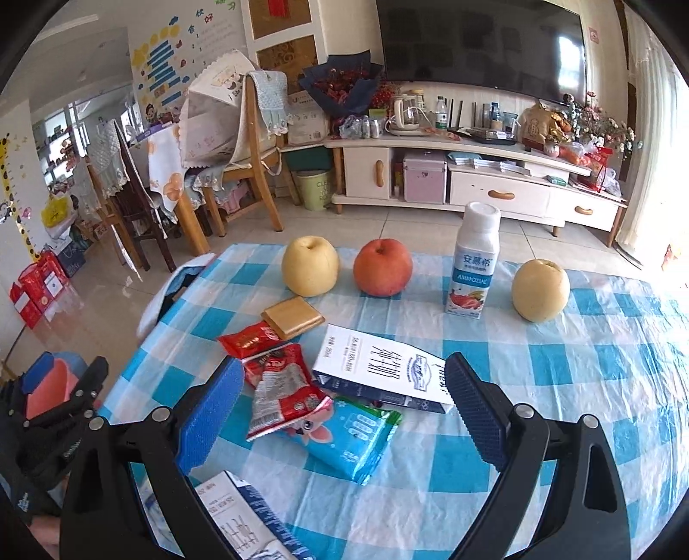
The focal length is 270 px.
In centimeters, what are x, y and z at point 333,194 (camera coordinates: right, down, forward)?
(-7.3, -52.7, 148.3)

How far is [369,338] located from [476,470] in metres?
0.17

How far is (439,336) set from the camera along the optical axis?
0.962 ft

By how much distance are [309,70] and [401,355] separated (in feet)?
5.12

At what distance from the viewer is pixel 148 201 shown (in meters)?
1.05

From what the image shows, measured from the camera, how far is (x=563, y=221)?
3.554 feet

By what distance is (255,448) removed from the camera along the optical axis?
0.21 meters

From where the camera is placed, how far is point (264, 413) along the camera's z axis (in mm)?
204

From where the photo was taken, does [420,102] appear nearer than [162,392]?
No

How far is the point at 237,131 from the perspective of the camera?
3.649 ft

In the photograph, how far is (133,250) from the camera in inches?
53.34

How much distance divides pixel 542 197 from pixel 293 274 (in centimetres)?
138.2

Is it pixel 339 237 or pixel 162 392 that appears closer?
pixel 162 392

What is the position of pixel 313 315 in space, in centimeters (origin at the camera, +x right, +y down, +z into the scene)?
(-4.1, 3.8, 32.7)

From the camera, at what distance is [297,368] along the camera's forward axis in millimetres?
251

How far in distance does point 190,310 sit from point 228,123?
1196 millimetres

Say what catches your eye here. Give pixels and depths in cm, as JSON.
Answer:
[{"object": "blue pouch", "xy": [353, 440], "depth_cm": 19.8}, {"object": "flattened carton", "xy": [383, 371], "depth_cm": 21.9}, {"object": "bench", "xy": [560, 388], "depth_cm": 20.7}]

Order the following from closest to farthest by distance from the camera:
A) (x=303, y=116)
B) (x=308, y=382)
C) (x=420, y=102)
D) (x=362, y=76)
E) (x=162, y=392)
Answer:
1. (x=308, y=382)
2. (x=162, y=392)
3. (x=362, y=76)
4. (x=420, y=102)
5. (x=303, y=116)
